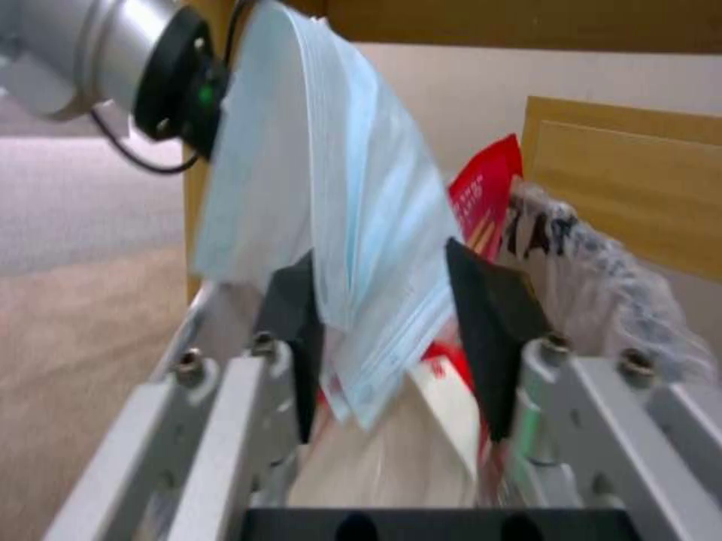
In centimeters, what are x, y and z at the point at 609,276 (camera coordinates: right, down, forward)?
(11.1, 0.2, 16.2)

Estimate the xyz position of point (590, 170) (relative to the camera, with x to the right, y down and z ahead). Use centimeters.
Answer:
(19.9, -6.5, 31.4)

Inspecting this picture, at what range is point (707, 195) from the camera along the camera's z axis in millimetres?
269

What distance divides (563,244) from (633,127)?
18.6 cm

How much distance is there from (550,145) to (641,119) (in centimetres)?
6.7

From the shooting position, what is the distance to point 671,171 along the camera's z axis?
280 millimetres

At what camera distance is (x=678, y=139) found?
0.905ft

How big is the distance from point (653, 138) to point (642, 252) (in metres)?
0.069

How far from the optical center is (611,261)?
16.3 centimetres

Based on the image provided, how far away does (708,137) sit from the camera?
0.266 m

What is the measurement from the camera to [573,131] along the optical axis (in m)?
0.318

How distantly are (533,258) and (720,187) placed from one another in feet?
0.637

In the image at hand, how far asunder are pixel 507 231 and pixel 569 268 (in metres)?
0.036

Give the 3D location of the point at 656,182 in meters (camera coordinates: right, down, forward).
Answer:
(0.235, -0.051, 0.286)

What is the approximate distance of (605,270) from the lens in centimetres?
16.3

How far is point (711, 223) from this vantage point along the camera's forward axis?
0.270 metres

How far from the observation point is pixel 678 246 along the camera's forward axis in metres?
0.283
